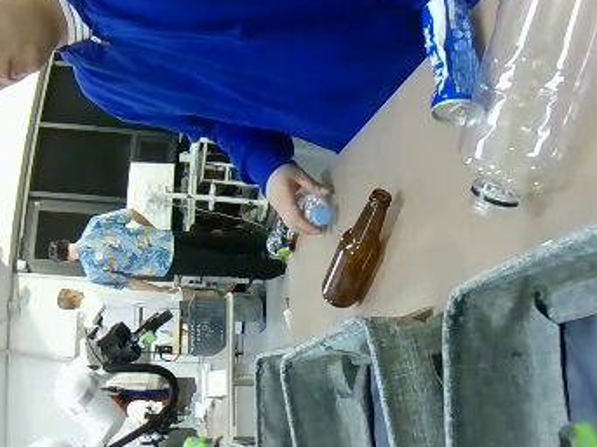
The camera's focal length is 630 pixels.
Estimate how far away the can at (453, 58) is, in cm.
63.0
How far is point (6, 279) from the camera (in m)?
4.935
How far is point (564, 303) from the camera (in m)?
0.452
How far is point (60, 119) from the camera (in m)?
5.147
